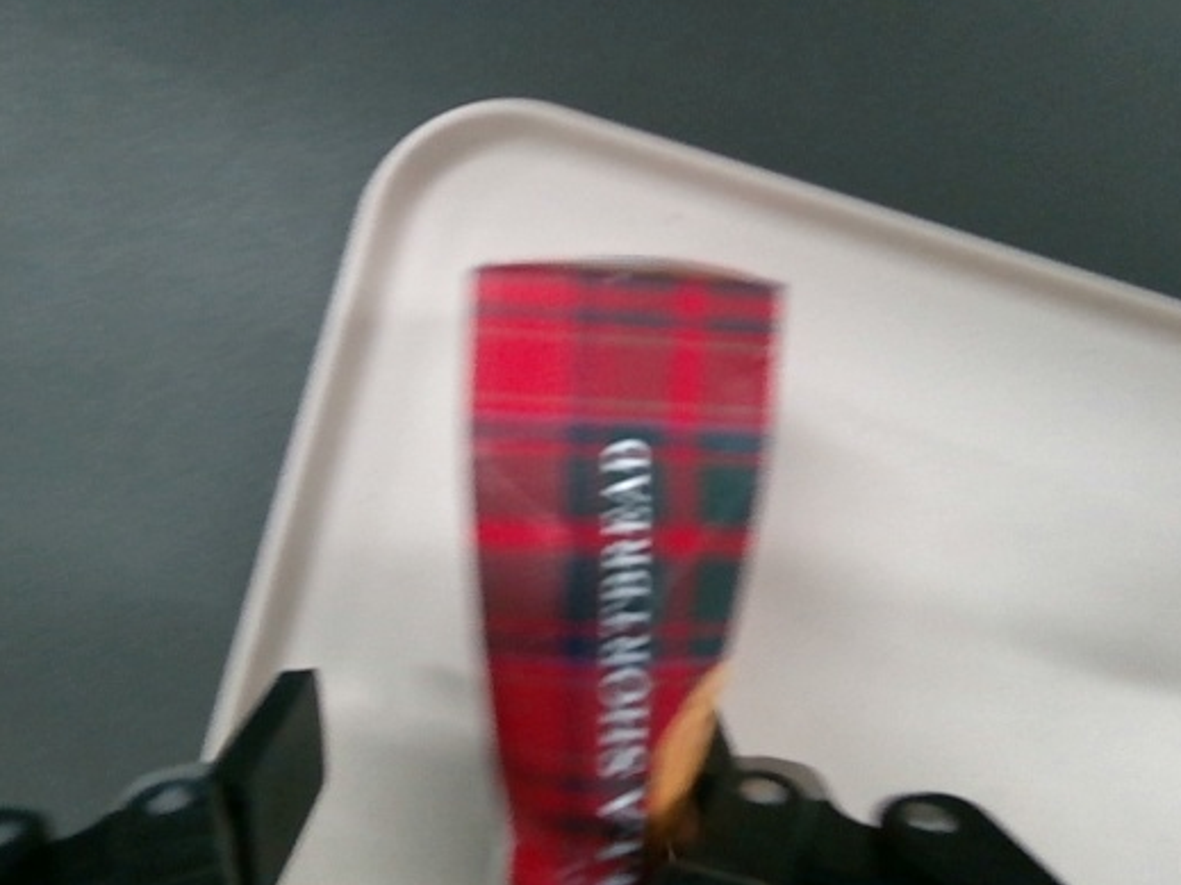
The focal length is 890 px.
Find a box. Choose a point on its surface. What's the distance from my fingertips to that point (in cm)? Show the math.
Where the fingertips would meet: at (482, 695), depth ≈ 16.3 cm
Box: at (622, 540), depth ≈ 10.9 cm
Ahead = object depth - fingertip depth = 10.9 - 16.3 = -5.4 cm
Right of the fingertips ≈ 2.1 cm
Down from the fingertips ≈ -3.7 cm
Straight-line distance = √(ahead² + right² + down²) = √((-5.4)² + 2.1² + (-3.7)²) = 6.9 cm
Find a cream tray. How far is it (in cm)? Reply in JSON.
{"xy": [997, 540], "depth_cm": 21.8}
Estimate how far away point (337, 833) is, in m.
0.211
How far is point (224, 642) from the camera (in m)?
0.212
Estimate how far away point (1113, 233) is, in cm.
22.6
